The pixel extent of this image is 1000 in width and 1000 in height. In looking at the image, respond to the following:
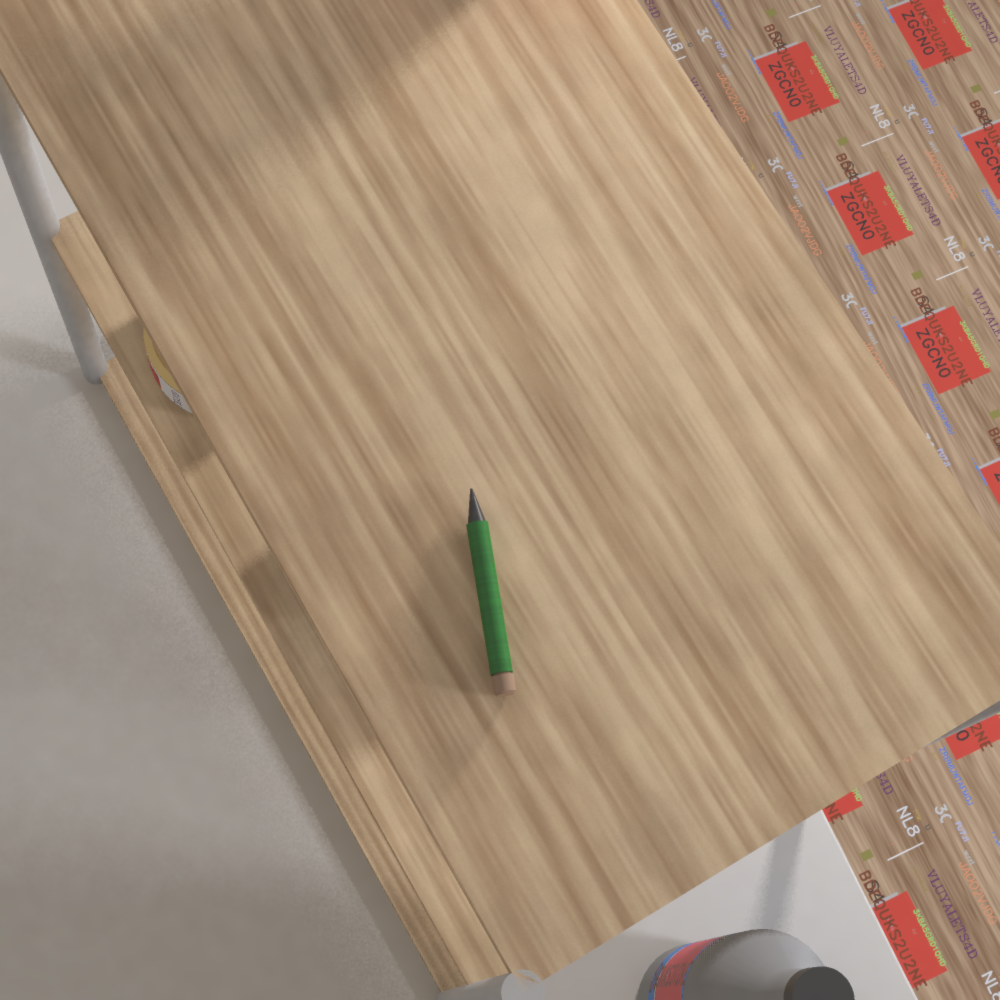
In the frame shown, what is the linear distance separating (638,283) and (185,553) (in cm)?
50.4

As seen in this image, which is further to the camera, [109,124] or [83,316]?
[83,316]

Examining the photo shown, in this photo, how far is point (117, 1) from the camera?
777 millimetres

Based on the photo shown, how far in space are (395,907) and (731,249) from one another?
1.716 feet

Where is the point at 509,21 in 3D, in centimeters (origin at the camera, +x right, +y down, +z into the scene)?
(0.4, -21.5, 79.3)

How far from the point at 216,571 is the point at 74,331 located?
18.0cm

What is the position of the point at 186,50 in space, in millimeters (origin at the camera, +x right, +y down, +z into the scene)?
(-138, -197, 774)

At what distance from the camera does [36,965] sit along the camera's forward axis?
108.7 centimetres

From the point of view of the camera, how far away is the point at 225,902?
1108 millimetres

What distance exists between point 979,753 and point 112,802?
1203mm

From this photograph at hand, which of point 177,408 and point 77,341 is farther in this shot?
point 77,341

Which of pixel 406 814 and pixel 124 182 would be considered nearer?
pixel 124 182

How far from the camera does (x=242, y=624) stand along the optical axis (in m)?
1.148

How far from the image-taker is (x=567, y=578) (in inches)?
28.41

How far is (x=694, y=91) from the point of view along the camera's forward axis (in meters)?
0.792

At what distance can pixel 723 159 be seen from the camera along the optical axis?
30.84 inches

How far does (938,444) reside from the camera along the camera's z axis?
6.958ft
